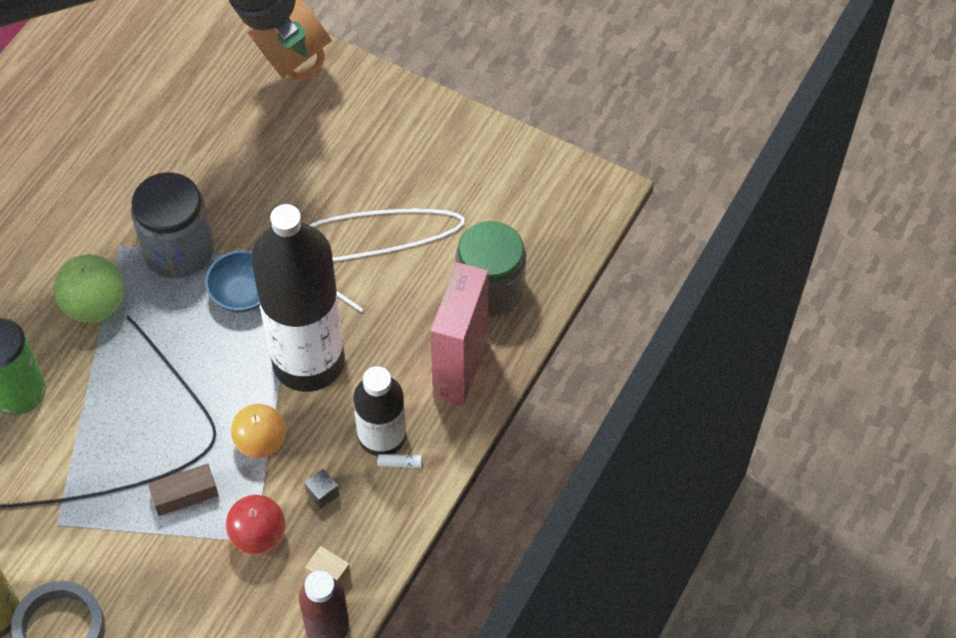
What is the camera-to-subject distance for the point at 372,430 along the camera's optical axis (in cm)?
203.4

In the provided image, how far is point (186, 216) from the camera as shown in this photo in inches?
83.49

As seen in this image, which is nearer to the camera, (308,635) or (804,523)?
(308,635)

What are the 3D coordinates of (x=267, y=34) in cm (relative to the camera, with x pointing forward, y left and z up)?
(224.8, 26.4, 35.6)

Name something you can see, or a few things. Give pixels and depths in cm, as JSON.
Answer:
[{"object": "jar", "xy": [171, 225], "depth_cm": 211.4}, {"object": "bowl", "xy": [233, 282], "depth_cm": 220.4}]

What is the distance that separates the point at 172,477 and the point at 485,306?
16.04 inches

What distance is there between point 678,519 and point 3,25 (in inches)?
38.03

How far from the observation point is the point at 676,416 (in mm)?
1715

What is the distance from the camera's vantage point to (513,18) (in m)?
3.269

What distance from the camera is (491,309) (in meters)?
2.166

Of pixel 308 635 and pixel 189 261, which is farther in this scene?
pixel 189 261

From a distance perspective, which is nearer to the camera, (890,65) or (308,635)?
(308,635)

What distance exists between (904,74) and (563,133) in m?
0.628

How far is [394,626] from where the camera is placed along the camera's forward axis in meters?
2.685

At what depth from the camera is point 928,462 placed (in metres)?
2.826

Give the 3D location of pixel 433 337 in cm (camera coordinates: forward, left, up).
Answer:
(200.2, 4.9, -2.1)

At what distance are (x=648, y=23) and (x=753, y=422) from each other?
3.320 ft

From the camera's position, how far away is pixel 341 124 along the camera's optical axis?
7.648 ft
